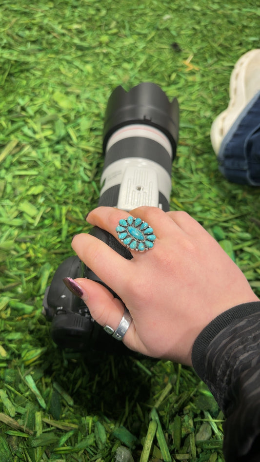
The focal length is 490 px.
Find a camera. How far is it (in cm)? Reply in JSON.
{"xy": [121, 189], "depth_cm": 48.9}
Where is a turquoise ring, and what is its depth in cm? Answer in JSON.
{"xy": [135, 234], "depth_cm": 39.8}
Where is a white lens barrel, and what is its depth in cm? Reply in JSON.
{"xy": [137, 168], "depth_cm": 50.9}
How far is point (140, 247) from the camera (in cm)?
39.4
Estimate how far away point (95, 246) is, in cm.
40.7
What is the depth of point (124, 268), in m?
0.395
